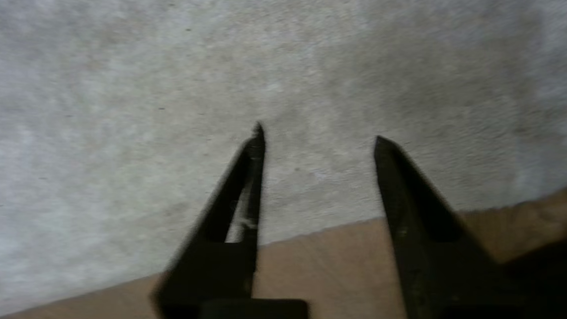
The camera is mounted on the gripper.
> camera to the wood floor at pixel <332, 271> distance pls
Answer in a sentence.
Along the camera's viewing axis, the wood floor at pixel <332, 271> is 502 millimetres out.
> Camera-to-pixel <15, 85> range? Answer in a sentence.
Looking through the camera, pixel <15, 85> is about 333 millimetres away.
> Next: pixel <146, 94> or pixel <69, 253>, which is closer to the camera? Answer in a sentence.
Of pixel <69, 253> and pixel <146, 94>, the one nearer the lens is pixel <146, 94>.
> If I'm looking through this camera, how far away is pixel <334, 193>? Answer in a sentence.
In this image, the depth of pixel <334, 193> is roughly 392 millimetres.
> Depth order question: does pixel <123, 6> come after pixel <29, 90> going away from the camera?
no
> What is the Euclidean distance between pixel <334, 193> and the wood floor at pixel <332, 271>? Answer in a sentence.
Going straight from pixel <334, 193> to the wood floor at pixel <332, 271> covers 174 millimetres.
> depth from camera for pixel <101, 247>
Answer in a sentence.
The depth at pixel <101, 247> is 490 millimetres.
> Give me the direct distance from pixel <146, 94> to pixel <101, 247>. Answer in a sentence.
The vector from pixel <146, 94> to pixel <101, 247> has a length of 290 millimetres.
